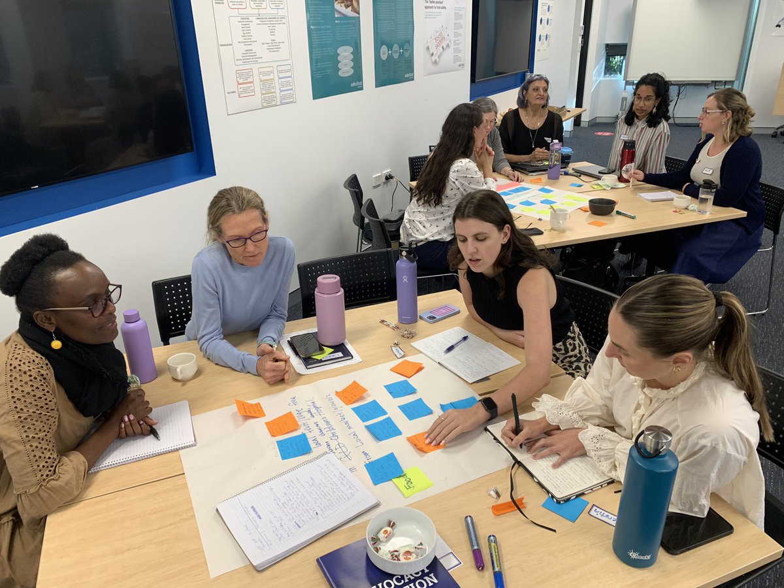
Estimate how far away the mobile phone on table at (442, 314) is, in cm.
223.2
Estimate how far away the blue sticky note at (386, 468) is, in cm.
140.9
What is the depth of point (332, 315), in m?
1.954
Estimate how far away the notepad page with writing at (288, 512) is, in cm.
129.1
